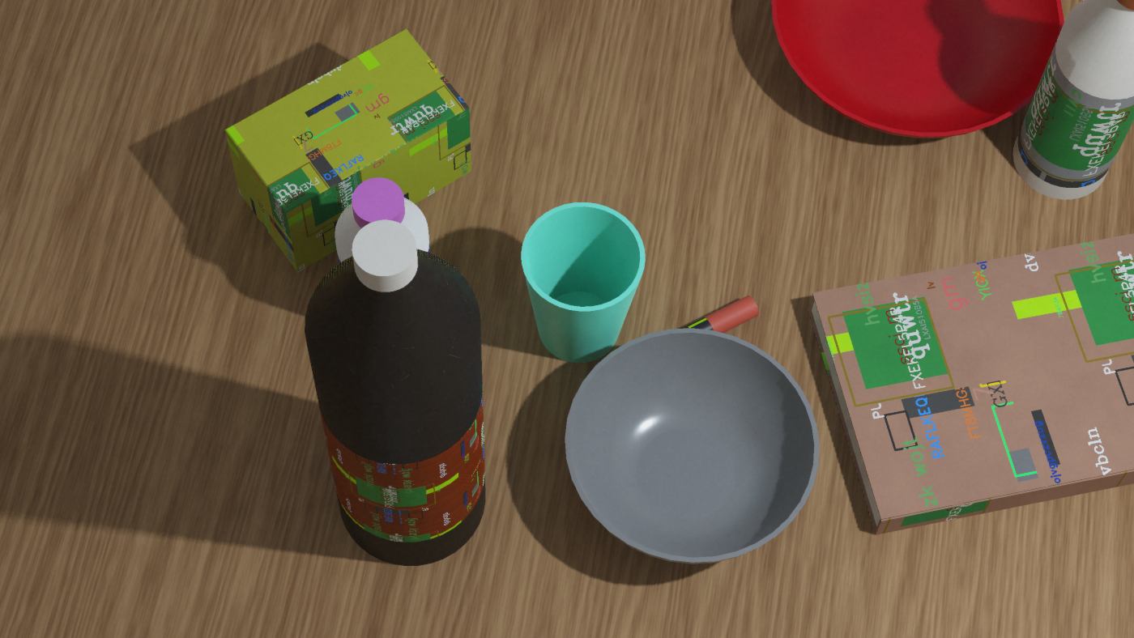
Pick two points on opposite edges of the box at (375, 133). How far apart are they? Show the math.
Actual size ≈ 15.0 cm
Edges: (250, 207), (453, 88)
Apparent size = √((453 - 250)² + (207 - 88)²) = 235 px
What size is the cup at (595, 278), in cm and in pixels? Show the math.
Actual size ≈ 7.2 cm
Edges: (529, 294), (643, 267)
Apparent size = √((643 - 529)² + (294 - 267)²) = 117 px
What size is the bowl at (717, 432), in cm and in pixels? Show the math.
Actual size ≈ 14.6 cm
Edges: (582, 500), (801, 390)
Apparent size = √((801 - 582)² + (500 - 390)²) = 245 px
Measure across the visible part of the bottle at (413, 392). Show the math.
Actual size ≈ 8.6 cm
Edges: (317, 395), (482, 390)
Apparent size = √((482 - 317)² + (395 - 390)²) = 165 px
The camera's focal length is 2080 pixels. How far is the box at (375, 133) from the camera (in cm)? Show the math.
Distance from the camera = focal length · actual size / apparent size = 2080 · 15.0 / 235 = 132.8 cm
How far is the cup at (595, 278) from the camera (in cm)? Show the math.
Distance from the camera = focal length · actual size / apparent size = 2080 · 7.2 / 117 = 128.0 cm
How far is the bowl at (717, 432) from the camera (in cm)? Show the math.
Distance from the camera = focal length · actual size / apparent size = 2080 · 14.6 / 245 = 124.0 cm
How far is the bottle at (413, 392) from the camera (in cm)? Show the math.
Distance from the camera = focal length · actual size / apparent size = 2080 · 8.6 / 165 = 108.4 cm
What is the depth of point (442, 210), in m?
1.337
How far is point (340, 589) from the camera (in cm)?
122.1
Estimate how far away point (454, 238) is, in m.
1.328
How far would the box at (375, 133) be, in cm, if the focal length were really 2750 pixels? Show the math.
Distance from the camera = focal length · actual size / apparent size = 2750 · 15.0 / 235 = 175.5 cm
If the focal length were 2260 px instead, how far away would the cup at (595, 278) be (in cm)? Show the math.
Distance from the camera = focal length · actual size / apparent size = 2260 · 7.2 / 117 = 139.1 cm
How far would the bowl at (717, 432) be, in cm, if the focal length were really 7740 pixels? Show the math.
Distance from the camera = focal length · actual size / apparent size = 7740 · 14.6 / 245 = 461.2 cm
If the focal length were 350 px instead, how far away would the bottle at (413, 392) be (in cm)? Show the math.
Distance from the camera = focal length · actual size / apparent size = 350 · 8.6 / 165 = 18.2 cm
